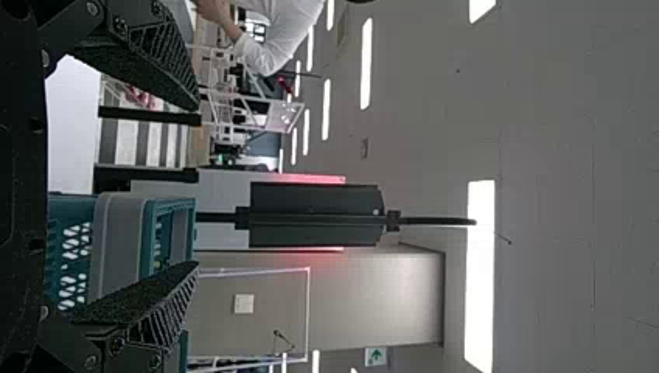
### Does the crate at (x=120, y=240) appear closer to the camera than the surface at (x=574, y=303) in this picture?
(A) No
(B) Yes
B

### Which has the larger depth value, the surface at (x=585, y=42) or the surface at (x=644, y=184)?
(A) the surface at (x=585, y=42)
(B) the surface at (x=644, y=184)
A

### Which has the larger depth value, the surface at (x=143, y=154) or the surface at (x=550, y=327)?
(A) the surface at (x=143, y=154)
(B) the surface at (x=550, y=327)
A

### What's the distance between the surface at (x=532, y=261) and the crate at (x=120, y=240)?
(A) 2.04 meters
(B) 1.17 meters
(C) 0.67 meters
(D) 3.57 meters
A

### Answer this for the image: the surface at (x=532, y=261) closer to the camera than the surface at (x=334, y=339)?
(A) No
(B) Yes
B

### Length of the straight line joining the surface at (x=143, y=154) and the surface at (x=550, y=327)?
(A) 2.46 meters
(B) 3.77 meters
B

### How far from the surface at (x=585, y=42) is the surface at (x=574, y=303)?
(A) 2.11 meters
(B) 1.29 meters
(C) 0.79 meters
B

